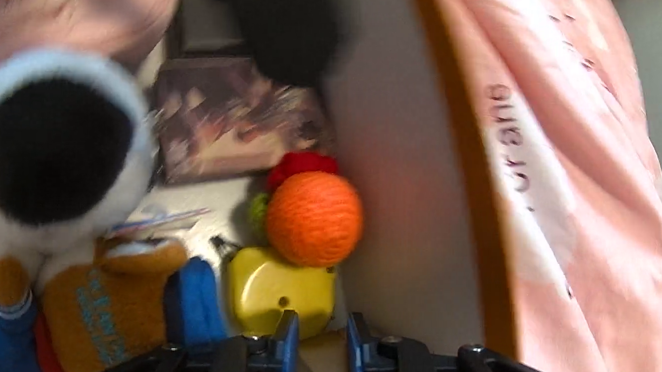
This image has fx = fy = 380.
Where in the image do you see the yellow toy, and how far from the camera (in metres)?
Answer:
277,291, 0.199m
